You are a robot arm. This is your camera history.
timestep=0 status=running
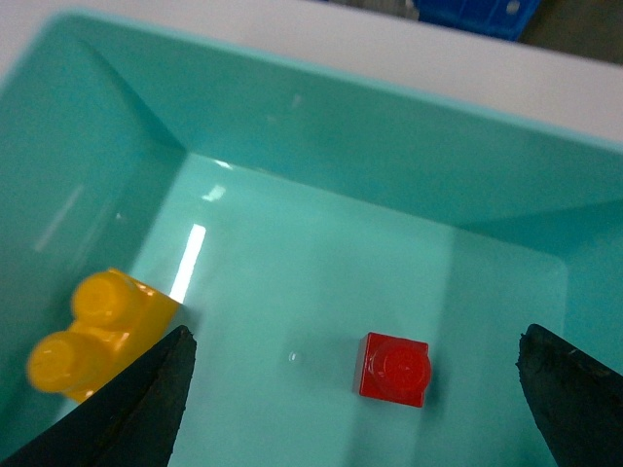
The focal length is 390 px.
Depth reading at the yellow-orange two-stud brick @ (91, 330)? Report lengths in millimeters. 189
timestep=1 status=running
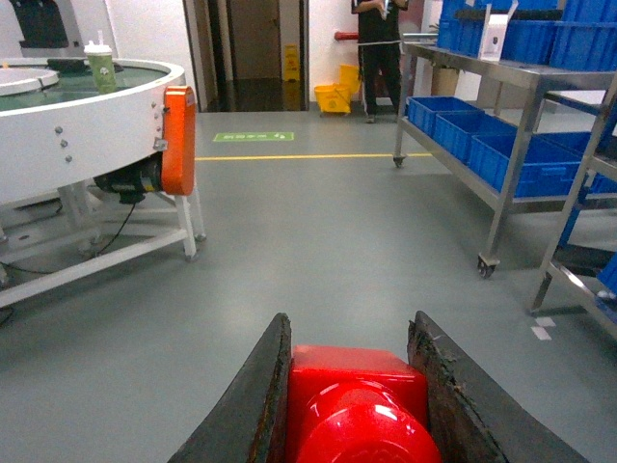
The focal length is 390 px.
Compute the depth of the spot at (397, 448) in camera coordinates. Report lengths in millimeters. 65
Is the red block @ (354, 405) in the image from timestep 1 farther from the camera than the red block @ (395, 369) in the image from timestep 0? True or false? false
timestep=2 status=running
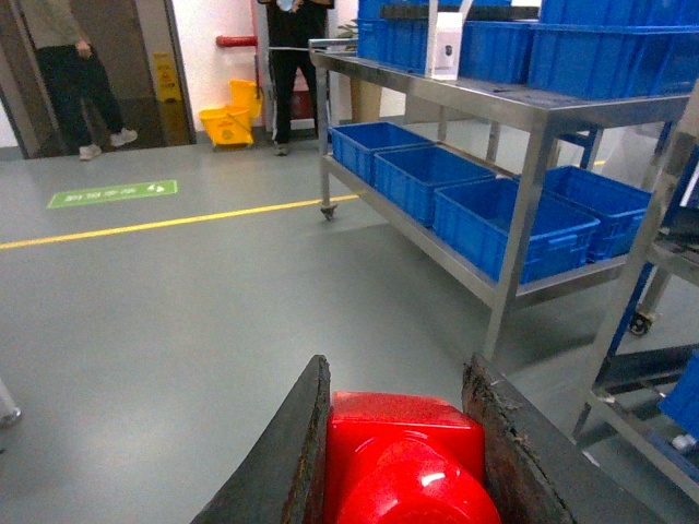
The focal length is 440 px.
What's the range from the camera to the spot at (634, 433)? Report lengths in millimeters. 997
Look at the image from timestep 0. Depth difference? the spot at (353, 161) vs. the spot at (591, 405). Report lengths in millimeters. 144
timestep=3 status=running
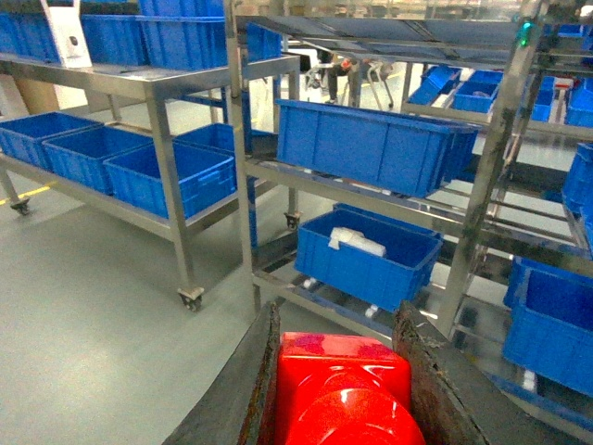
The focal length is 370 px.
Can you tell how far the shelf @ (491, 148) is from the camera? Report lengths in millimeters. 722
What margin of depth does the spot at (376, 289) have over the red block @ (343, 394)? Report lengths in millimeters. 1097
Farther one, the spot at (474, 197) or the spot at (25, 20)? spot at (25, 20)
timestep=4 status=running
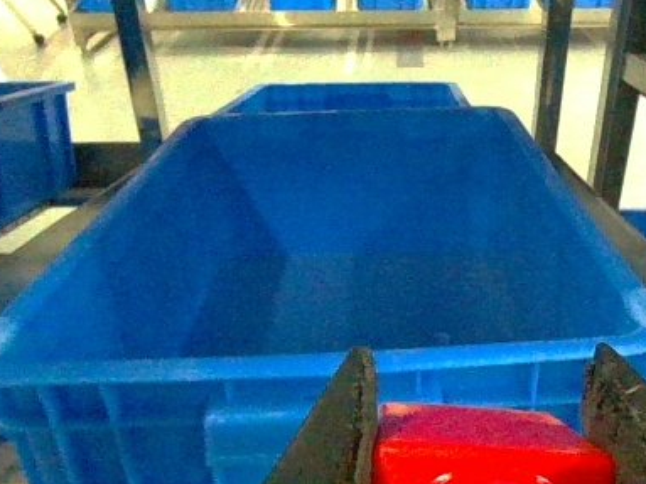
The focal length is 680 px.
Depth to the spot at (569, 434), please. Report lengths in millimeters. 87
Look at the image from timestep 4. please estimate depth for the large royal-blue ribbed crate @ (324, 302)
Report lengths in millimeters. 671
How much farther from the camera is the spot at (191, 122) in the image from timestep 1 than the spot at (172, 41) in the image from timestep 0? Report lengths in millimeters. 1436
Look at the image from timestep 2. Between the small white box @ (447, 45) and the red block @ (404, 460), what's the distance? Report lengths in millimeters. 1570
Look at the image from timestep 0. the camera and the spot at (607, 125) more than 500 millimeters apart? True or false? false
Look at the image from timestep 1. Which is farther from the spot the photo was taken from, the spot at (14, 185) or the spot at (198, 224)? spot at (198, 224)
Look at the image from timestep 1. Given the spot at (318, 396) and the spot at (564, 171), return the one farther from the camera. spot at (564, 171)
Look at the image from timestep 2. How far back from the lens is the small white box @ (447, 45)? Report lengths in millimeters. 1412
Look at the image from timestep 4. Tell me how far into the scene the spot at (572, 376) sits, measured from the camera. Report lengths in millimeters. 297
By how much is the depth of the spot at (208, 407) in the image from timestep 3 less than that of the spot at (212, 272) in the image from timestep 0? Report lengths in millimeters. 179
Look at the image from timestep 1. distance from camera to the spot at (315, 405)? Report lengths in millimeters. 80
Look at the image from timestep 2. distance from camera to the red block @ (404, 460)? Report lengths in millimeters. 74
